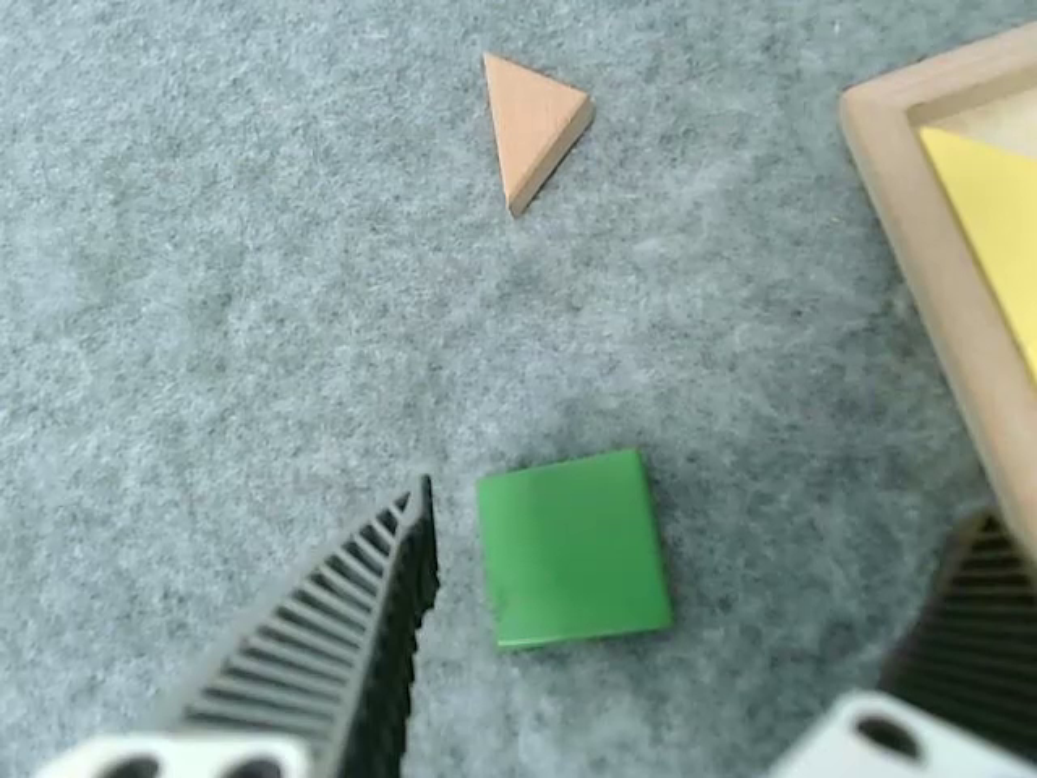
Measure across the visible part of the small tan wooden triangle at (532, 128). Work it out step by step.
Physical size: about 2.4 cm
Edges: (494, 135), (590, 120)
Apparent size = sqrt((590 - 494)^2 + (135 - 120)^2) = 97 px
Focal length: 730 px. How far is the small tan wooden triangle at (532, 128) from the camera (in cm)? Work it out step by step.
Distance from the camera = focal length * physical size / apparent size = 730 * 2.4 / 97 = 18.1 cm
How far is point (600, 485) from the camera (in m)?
0.146
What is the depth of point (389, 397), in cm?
17.5
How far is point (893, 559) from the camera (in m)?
0.136
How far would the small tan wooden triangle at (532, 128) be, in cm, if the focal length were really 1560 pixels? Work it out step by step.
Distance from the camera = focal length * physical size / apparent size = 1560 * 2.4 / 97 = 38.6 cm
